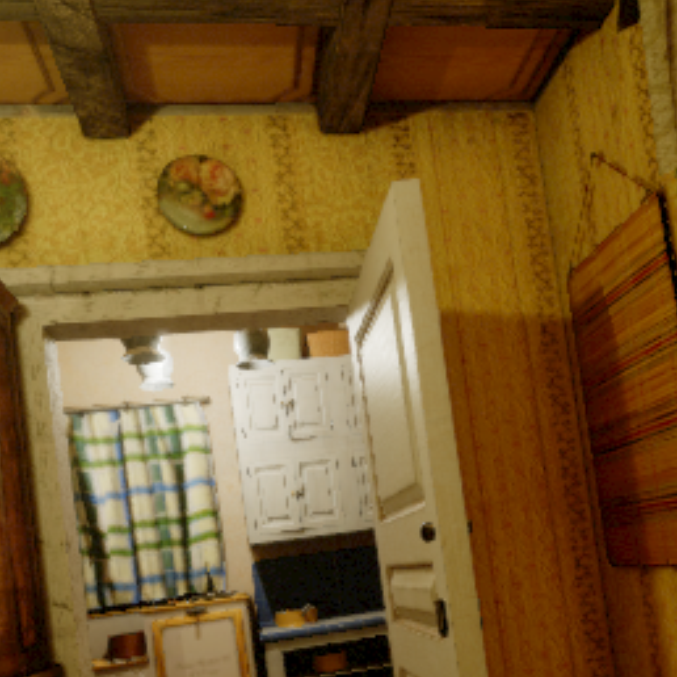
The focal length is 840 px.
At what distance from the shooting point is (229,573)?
548 centimetres

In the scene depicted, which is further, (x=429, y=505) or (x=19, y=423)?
(x=19, y=423)

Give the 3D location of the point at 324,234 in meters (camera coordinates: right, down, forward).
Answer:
(-0.04, -0.36, 3.36)

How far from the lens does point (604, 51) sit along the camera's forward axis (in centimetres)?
293

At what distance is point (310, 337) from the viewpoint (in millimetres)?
5594

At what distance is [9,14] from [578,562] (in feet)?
8.39

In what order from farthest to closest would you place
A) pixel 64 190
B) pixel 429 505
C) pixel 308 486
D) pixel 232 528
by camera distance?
pixel 232 528
pixel 308 486
pixel 64 190
pixel 429 505

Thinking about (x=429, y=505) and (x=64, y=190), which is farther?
(x=64, y=190)

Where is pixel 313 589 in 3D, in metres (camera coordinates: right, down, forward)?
(-0.16, 1.69, 5.49)

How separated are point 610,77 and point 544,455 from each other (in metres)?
1.34

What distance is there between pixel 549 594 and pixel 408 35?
207 centimetres

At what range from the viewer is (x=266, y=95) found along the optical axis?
135 inches

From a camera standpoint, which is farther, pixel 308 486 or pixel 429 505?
pixel 308 486

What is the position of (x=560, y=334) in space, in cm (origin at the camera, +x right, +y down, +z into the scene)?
(90, 0, 335)

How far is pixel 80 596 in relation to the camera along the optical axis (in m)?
3.00

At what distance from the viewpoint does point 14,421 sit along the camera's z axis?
2.91 meters

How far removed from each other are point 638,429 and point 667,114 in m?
0.99

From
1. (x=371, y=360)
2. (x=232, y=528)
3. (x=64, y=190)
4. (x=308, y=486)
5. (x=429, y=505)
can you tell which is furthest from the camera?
(x=232, y=528)

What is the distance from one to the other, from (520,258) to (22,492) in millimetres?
2027

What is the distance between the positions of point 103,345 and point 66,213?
2651mm

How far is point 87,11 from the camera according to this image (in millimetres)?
2709

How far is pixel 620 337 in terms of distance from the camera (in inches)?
111

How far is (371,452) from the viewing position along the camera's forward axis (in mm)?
3065
